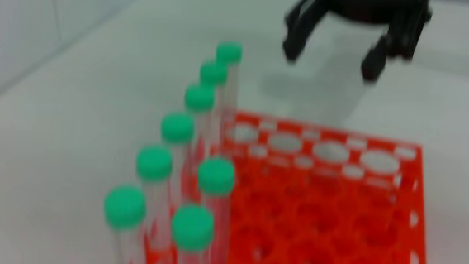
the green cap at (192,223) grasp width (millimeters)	19
